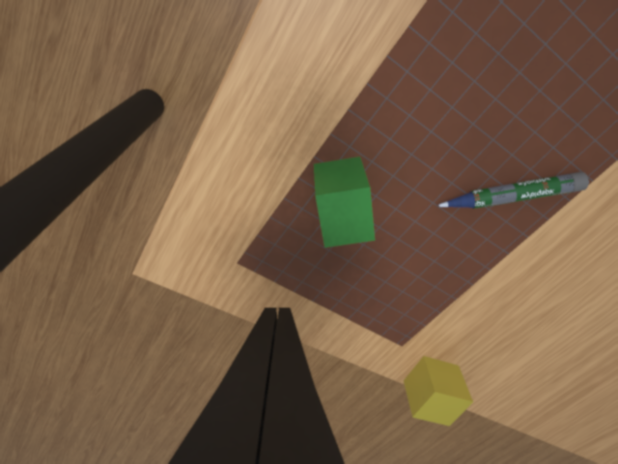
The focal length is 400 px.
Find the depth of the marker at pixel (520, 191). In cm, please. 38.4
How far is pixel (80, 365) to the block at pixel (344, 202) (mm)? 1938
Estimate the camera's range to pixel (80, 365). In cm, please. 181.9
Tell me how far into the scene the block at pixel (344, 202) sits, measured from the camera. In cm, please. 33.2
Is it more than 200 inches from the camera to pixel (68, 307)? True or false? False
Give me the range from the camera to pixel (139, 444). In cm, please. 216.6
